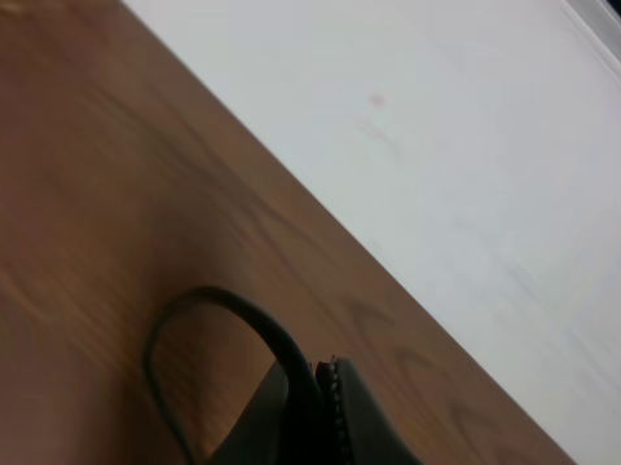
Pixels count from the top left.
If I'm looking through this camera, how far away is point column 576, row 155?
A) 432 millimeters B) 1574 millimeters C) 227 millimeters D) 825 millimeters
A

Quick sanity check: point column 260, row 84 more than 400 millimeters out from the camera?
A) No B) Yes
B

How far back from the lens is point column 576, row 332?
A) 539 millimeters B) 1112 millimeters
A

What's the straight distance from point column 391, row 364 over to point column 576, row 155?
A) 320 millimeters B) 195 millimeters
A

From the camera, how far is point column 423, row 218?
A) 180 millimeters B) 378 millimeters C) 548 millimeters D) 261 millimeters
C

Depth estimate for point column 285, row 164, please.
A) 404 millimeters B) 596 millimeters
B

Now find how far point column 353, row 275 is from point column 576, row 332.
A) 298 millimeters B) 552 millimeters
A

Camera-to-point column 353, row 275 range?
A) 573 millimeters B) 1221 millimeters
A

